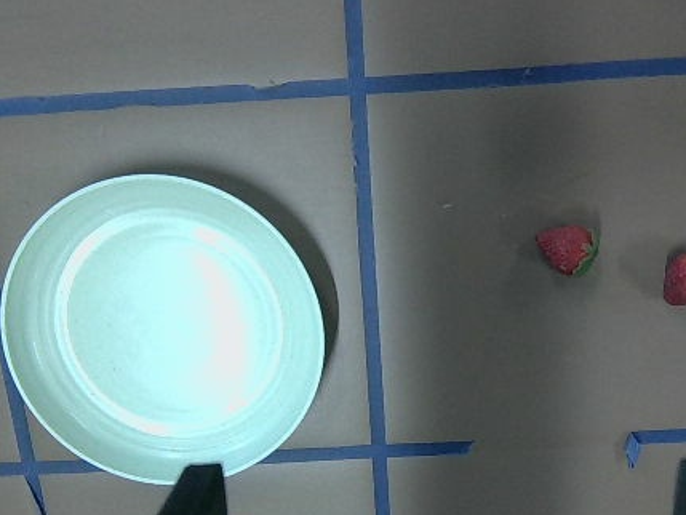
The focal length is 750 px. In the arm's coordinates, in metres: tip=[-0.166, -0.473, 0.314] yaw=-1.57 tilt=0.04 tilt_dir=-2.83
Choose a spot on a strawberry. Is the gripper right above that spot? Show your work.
Strawberry: at (568, 248)
Where the gripper would land: (418, 241)
Gap right in the image ≈ 0.086 m
Gap up in the image ≈ -0.001 m
Image right, in the arm's axes = (cos(yaw), sin(yaw)) = (cos(-1.57), sin(-1.57)) = (0.001, -1.000)
Image up, in the arm's axes = (-sin(yaw), cos(yaw)) = (1.000, 0.001)
Move = gap right × image right + gap up × image up = 0.086 × (0.001, -1.000) + (-0.001) × (1.000, 0.001) = (-0.001, -0.086) m
New position = tip + move = (-0.166, -0.473) + (-0.001, -0.086) = (-0.167, -0.559) m
Distance to move = √((-0.001)² + (-0.086)²) = 0.086 m
Lined up (within 0.02 m)? 0.086 ≥ 0.02, so no
